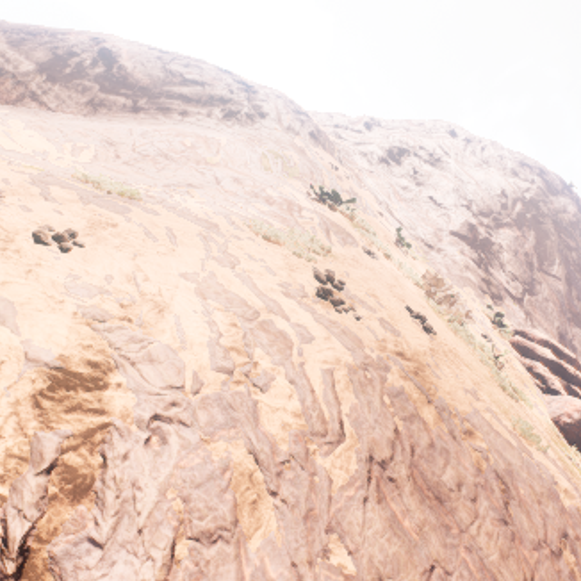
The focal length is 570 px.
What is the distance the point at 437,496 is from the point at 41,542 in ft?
13.2

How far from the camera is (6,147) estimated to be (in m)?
11.1

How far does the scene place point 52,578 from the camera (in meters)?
3.13

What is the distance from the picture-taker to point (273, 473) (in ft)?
15.5

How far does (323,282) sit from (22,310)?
16.5 ft

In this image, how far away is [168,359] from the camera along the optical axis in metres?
4.89

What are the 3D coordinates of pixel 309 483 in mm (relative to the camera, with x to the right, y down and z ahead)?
(189, 1630, 4909)

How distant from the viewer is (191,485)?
13.5ft

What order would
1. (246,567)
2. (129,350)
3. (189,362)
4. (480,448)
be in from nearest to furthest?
1. (246,567)
2. (129,350)
3. (189,362)
4. (480,448)

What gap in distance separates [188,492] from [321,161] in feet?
58.2

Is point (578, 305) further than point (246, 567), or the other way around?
point (578, 305)

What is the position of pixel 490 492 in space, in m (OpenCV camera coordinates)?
(2.39, 2.38, 6.55)

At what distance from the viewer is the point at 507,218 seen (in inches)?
1189

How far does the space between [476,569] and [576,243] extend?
3384 cm

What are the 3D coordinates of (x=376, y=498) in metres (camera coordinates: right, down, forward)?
(0.84, 1.95, 5.37)

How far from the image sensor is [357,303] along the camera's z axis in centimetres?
884

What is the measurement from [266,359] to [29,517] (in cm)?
283

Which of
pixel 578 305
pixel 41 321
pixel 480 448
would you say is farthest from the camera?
pixel 578 305

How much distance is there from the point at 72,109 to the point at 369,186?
12224 millimetres

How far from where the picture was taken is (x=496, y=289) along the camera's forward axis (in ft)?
79.1

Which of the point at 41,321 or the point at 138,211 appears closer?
the point at 41,321

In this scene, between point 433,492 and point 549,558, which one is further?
point 549,558

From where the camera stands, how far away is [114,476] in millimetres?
3766
